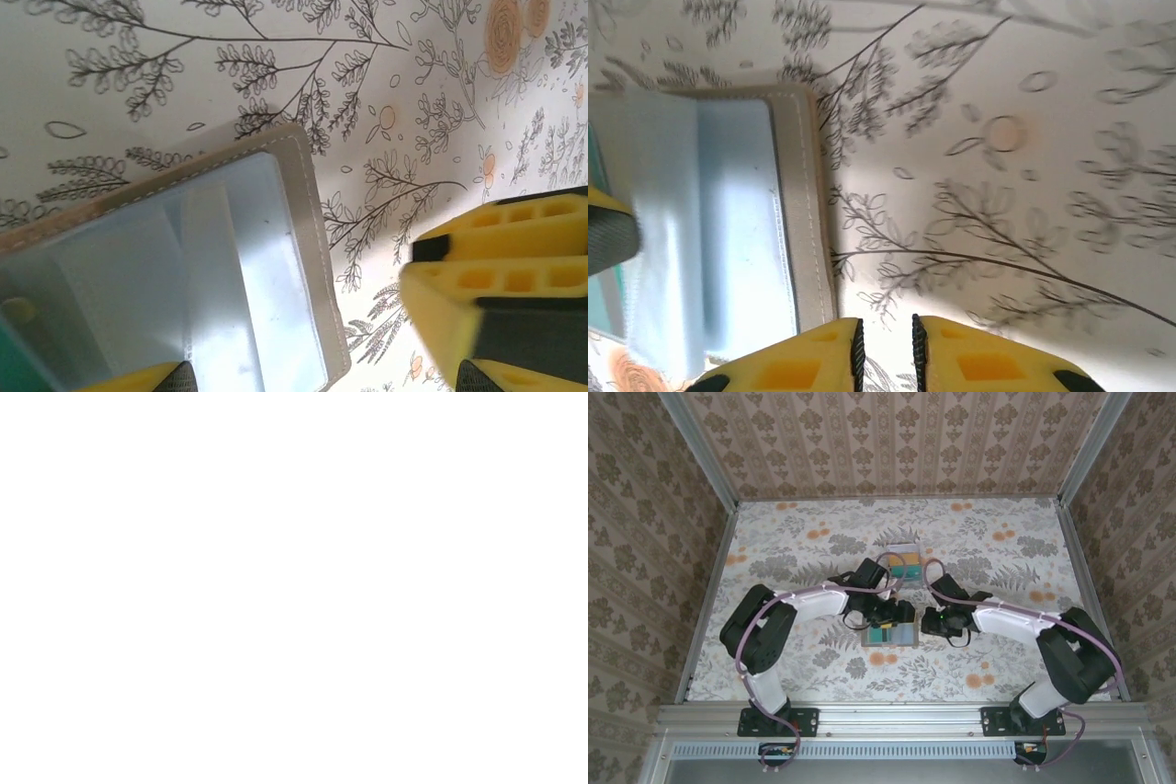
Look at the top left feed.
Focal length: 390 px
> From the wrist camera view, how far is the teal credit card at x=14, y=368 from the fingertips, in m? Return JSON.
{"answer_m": 0.066}
